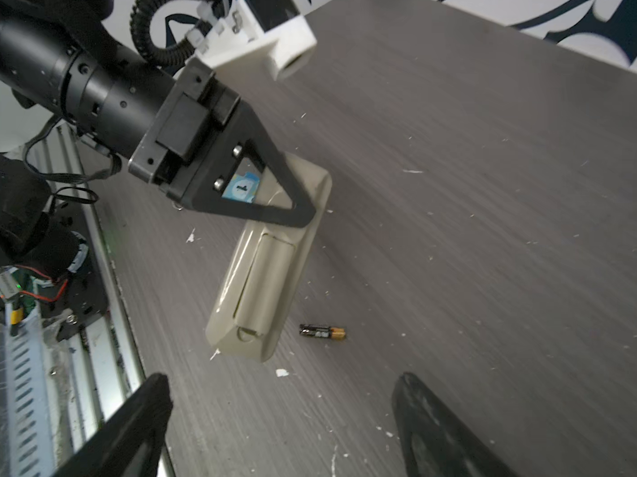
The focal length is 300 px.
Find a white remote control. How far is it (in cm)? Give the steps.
Pixel: (263, 288)
Edge pixels: (236, 246), (303, 270)
Size in pixels = sqrt((303 - 236)^2 + (270 - 246)^2) = 71 px
Actual size ≈ 4.8 cm
Depth = focal length * actual size / size in pixels = 300 * 4.8 / 71 = 20.3 cm
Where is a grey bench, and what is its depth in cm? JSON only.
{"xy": [523, 224], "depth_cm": 32.2}
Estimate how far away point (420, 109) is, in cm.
44.0
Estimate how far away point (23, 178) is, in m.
0.305
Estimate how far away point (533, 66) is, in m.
0.447
